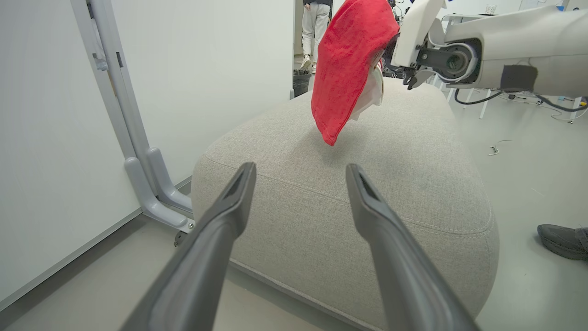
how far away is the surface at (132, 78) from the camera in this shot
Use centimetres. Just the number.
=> 56.0
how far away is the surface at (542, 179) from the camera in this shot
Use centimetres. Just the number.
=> 100.0
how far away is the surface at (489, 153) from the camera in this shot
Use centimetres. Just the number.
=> 121.9
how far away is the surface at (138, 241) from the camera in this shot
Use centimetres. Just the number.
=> 63.3
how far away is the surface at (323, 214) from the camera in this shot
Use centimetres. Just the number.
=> 33.3
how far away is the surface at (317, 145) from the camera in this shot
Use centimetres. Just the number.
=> 42.1
